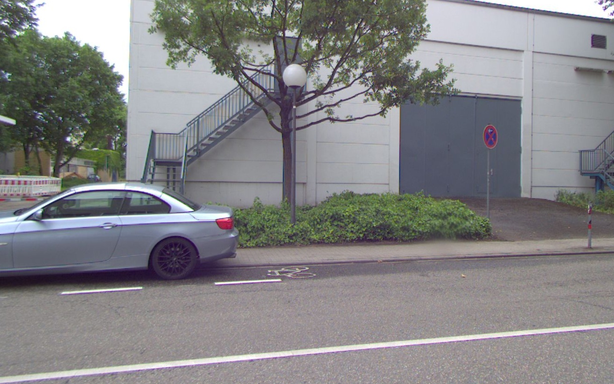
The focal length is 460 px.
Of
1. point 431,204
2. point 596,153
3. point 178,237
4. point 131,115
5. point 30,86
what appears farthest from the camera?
point 30,86

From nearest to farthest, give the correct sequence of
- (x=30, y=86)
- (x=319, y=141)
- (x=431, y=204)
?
(x=431, y=204) < (x=319, y=141) < (x=30, y=86)

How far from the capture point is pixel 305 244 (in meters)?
10.0

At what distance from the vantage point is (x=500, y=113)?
64.0 feet

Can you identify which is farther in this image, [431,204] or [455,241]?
[431,204]

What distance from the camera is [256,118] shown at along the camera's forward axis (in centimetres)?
1683

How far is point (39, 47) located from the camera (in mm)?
38332

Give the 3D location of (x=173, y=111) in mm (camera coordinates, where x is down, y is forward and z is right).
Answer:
(-2704, 16127, -4639)

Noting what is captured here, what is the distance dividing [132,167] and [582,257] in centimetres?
1351

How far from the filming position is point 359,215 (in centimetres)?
1082

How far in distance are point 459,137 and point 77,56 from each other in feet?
119

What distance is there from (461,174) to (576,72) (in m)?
7.44

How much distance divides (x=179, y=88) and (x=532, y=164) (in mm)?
15057

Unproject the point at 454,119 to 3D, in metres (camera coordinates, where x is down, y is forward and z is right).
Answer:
(-2.94, 18.97, 6.21)

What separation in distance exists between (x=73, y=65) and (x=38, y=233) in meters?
40.0

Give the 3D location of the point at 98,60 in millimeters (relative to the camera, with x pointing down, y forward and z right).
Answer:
(-11495, 41928, -18867)

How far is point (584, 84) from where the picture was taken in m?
20.4

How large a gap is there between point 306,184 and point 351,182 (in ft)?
6.02

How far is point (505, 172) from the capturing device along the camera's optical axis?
1964 centimetres

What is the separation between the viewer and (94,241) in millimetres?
6777

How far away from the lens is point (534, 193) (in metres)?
20.0

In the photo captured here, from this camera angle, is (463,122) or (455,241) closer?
(455,241)

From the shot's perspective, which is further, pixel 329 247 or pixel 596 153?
pixel 596 153
